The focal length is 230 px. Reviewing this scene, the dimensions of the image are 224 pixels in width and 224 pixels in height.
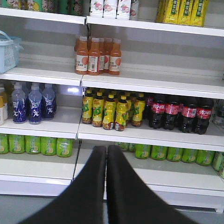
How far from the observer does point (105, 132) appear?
4.251 feet

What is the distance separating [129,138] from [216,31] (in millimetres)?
673

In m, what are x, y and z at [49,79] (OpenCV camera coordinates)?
(-0.311, -0.163, 1.132)

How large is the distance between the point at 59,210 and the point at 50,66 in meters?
1.374

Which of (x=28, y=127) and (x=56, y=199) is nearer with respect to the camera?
(x=56, y=199)

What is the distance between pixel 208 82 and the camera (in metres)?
1.379

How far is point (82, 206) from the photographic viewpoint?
2.64 inches

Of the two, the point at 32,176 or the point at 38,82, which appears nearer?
the point at 38,82

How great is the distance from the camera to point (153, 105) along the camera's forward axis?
4.496 feet

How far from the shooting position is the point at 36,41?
1.407 m

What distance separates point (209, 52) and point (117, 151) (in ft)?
5.000

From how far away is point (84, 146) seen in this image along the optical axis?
1618mm

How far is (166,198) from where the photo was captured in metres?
1.372

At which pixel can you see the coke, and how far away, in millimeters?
(171, 112), 1370 millimeters

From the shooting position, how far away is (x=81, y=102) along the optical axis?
157.4 cm

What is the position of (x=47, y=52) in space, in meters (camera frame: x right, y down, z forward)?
(-0.406, -0.377, 1.431)

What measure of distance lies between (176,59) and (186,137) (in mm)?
493

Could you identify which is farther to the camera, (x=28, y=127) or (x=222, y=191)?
(x=222, y=191)
